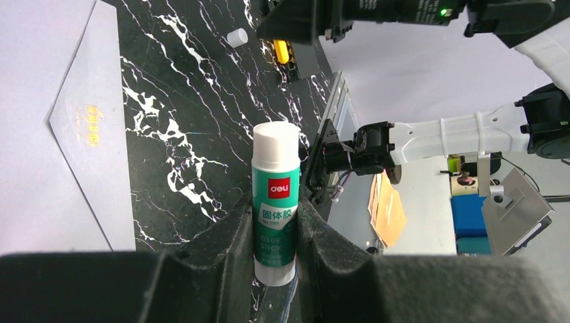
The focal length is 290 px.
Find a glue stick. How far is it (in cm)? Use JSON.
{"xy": [275, 161], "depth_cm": 10.8}
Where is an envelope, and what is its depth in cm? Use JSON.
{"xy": [66, 188], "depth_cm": 21.0}
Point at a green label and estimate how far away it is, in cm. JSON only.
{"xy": [275, 185], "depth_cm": 11.2}
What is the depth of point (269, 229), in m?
0.121
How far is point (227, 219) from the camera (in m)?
0.106
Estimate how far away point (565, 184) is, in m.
2.458
